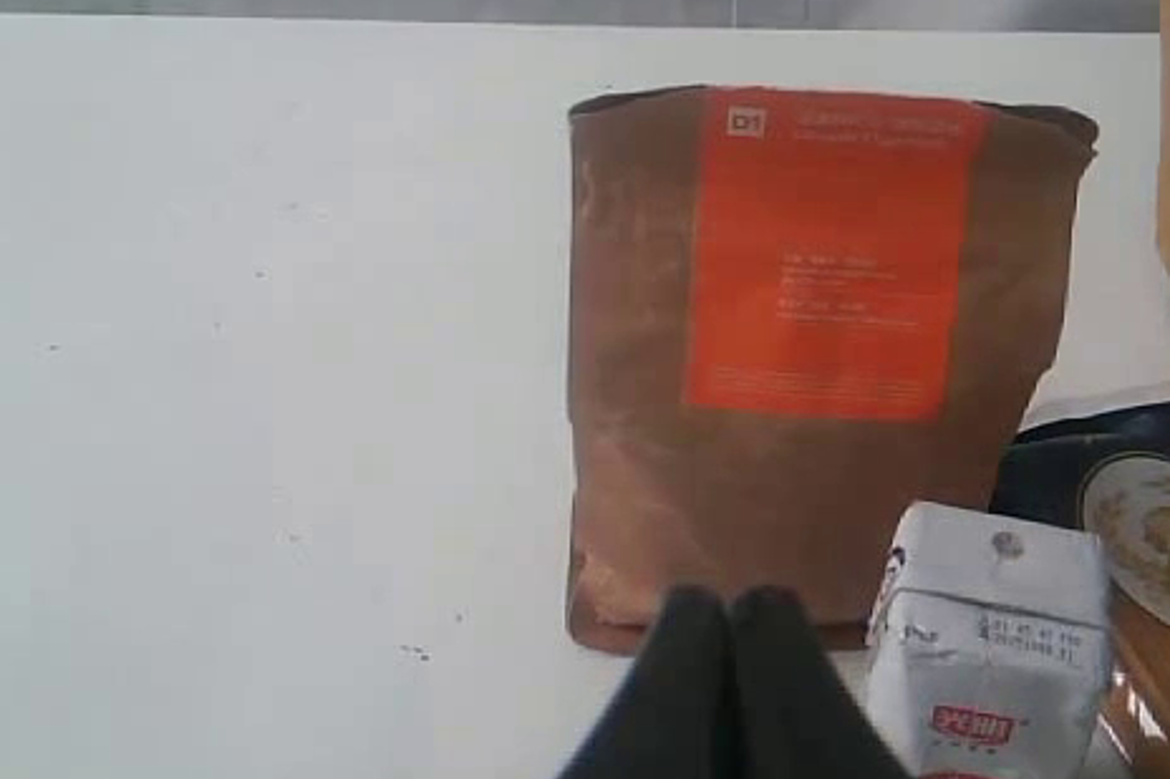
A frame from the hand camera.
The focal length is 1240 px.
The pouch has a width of 118 millimeters.
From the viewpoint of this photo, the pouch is 308 millimeters away.
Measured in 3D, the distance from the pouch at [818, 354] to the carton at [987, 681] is 91 millimeters.
